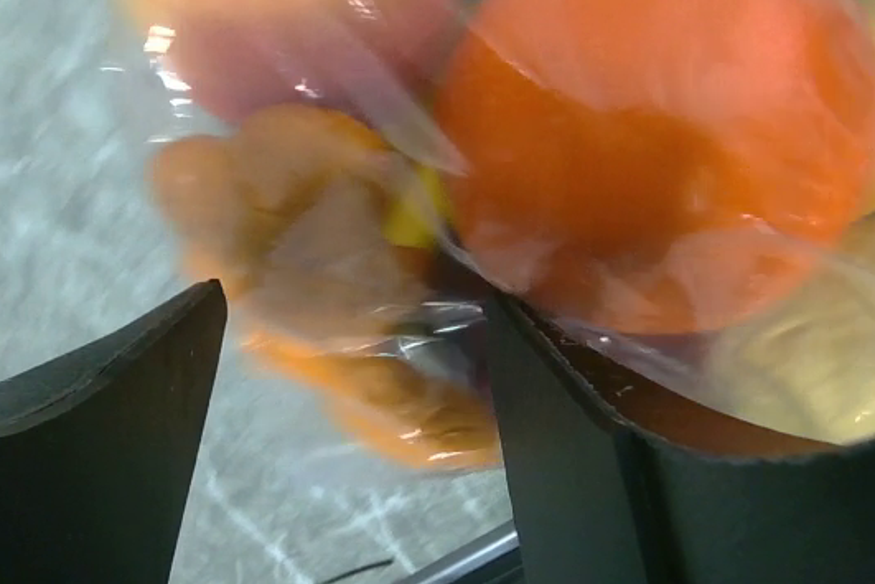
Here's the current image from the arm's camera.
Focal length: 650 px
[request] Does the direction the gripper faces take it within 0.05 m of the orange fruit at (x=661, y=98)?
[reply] No.
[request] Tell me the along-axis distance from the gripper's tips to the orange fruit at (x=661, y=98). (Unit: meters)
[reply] 0.03 m.
